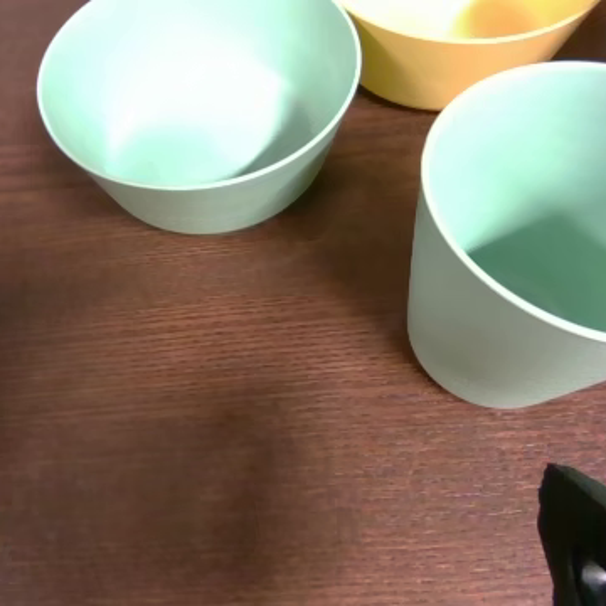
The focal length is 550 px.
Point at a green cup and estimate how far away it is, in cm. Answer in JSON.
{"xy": [603, 253], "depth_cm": 16.6}
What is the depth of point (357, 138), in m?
0.238
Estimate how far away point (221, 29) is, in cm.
24.1
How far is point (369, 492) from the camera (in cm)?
17.3
